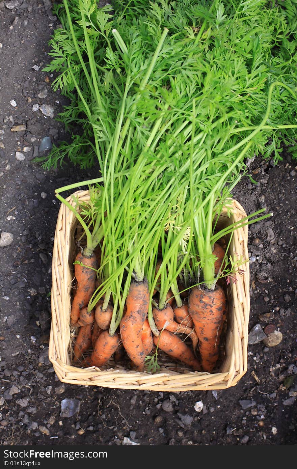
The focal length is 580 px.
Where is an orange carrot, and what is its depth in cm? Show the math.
Location: (135, 322)
Edge pixels: (137, 282), (137, 368)
Span in pixels = 368 - 282 = 86 px
Actual span ~ 12.3 cm
Distance = focal length * actual span / span in pixels = 580 * 12.3 / 86 = 83.0 cm
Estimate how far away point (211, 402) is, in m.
0.926
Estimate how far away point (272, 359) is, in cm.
95.1
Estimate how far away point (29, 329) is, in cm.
94.1
